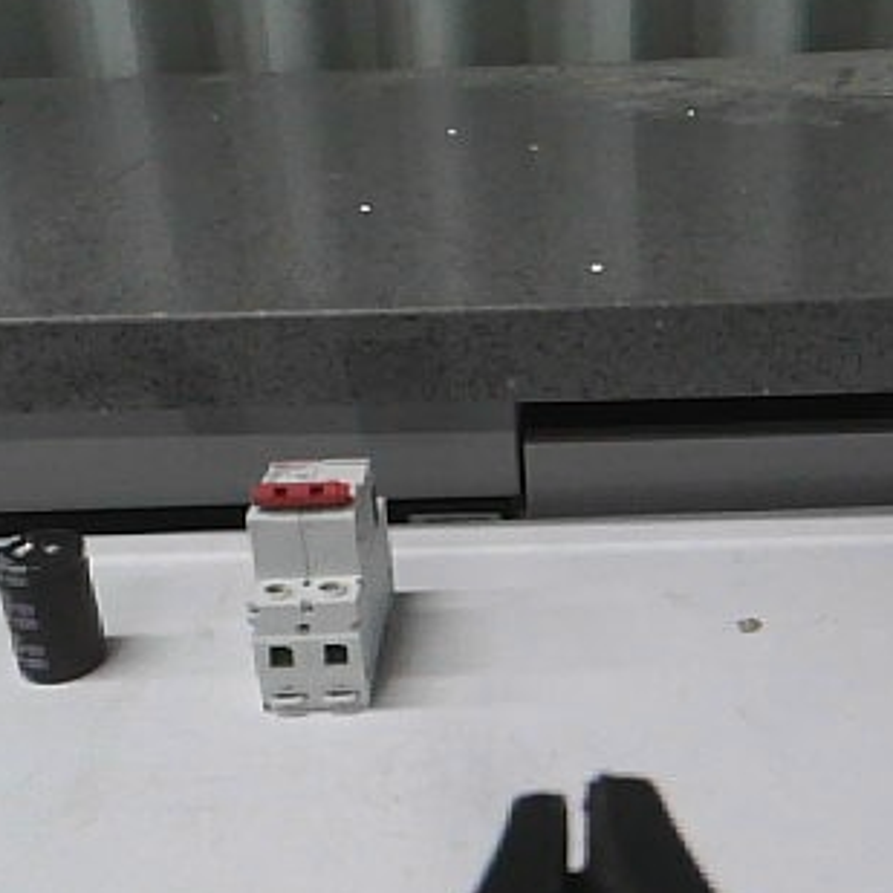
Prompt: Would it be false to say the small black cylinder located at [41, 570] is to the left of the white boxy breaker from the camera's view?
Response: no

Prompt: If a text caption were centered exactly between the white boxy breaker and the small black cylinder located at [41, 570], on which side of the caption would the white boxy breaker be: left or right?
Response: right

